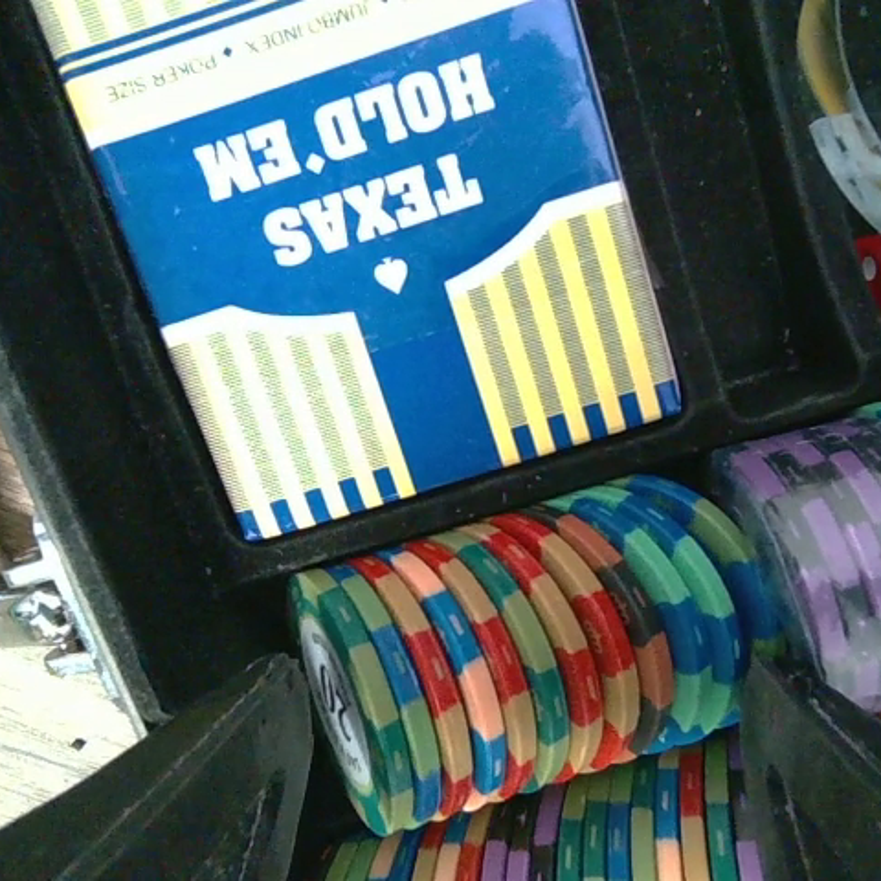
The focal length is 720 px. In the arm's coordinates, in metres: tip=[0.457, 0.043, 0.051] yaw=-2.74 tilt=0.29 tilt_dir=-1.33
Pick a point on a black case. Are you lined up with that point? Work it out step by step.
Black case: pixel (769, 316)
Going straight down, the gripper lands at: (527, 698)
Gap right in the image ≈ 0.041 m
Gap up in the image ≈ 0.051 m
Image right, in the arm's axes = (cos(yaw), sin(yaw)) = (cos(-2.74), sin(-2.74)) = (-0.920, -0.391)
Image up, in the arm's axes = (-sin(yaw), cos(yaw)) = (0.391, -0.920)
Move = gap right * image right + gap up * image up = 0.041 * (-0.920, -0.391) + 0.051 * (0.391, -0.920) = (-0.018, -0.063) m
New position = tip + move = (0.457, 0.043) + (-0.018, -0.063) = (0.439, -0.020) m
Distance to move = sqrt((-0.018)^2 + (-0.063)^2) = 0.066 m
Lined up (within 0.02 m)? 0.066 >= 0.02, so no
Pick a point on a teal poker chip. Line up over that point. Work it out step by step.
Teal poker chip: pixel (345, 674)
Going straight down, the gripper lands at: (527, 698)
Gap right in the image ≈ -0.023 m
Gap up in the image ≈ 0.004 m
Image right, in the arm's axes = (cos(yaw), sin(yaw)) = (cos(-2.74), sin(-2.74)) = (-0.920, -0.391)
Image up, in the arm's axes = (-sin(yaw), cos(yaw)) = (0.391, -0.920)
Move = gap right * image right + gap up * image up = -0.023 * (-0.920, -0.391) + 0.004 * (0.391, -0.920) = (0.023, 0.005) m
New position = tip + move = (0.457, 0.043) + (0.023, 0.005) = (0.480, 0.048) m
Distance to move = sqrt(0.023^2 + 0.005^2) = 0.024 m
Lined up to begin with (within 0.02 m)? 0.024 >= 0.02, so no
